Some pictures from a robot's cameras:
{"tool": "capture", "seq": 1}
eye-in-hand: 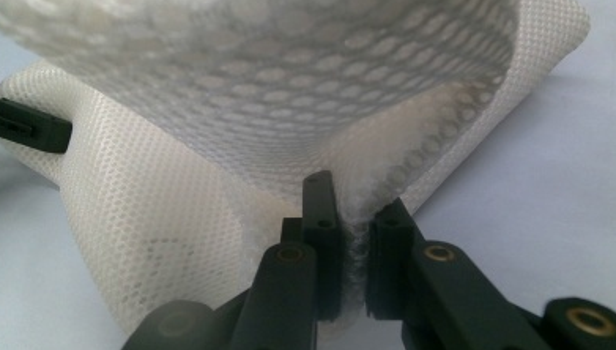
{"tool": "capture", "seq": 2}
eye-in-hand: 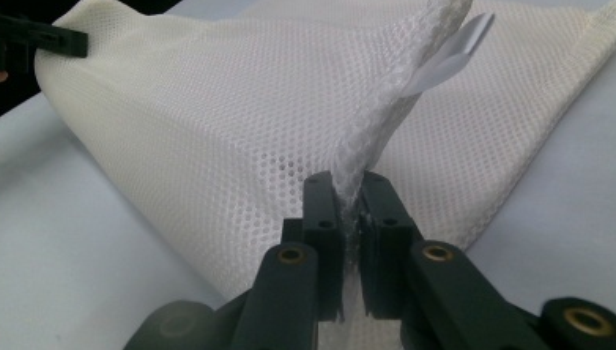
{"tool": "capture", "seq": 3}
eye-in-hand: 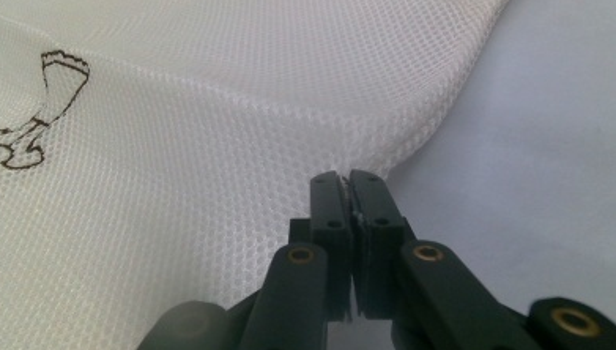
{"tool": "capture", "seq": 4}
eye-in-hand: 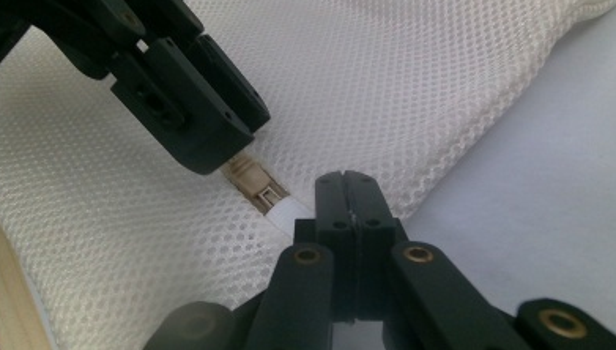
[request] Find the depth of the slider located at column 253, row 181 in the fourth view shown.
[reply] About 4.8 inches.
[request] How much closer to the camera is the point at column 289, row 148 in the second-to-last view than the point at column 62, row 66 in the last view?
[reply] 2.0 inches.
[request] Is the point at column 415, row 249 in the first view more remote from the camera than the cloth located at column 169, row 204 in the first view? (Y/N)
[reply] N.
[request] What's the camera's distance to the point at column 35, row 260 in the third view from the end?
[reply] About 10.3 inches.
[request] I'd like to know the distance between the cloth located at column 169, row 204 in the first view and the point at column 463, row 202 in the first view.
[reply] About 5.7 inches.
